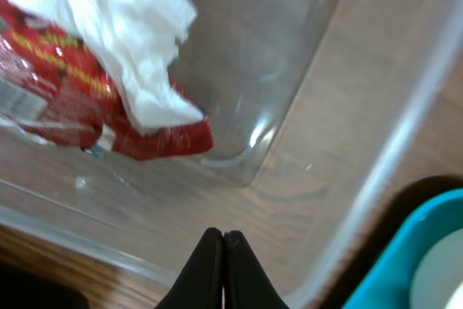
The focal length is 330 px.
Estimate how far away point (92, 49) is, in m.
0.17
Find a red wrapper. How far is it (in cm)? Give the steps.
Position in the image: (33, 75)
Endpoints: (61, 145), (102, 68)
Apparent size = sqrt((102 - 61)**2 + (145 - 68)**2) = 87 px
Real size ~ 4.6 cm
Depth = focal length * real size / apparent size = 330 * 4.6 / 87 = 17.4 cm
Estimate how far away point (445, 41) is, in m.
0.20
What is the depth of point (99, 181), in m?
0.21
